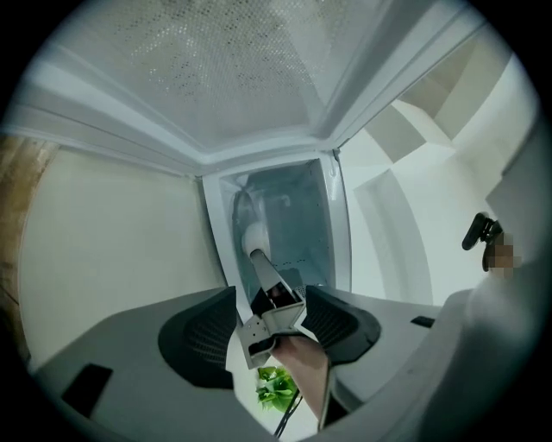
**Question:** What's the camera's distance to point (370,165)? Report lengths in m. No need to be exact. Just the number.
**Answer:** 0.45

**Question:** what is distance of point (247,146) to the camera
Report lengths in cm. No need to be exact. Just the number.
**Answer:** 14

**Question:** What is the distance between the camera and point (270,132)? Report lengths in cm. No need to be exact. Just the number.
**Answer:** 13

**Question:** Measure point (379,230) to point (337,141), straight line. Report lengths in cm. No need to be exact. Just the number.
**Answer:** 60

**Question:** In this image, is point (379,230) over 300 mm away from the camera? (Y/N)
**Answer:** Y.

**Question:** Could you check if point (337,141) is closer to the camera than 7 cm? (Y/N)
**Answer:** N.

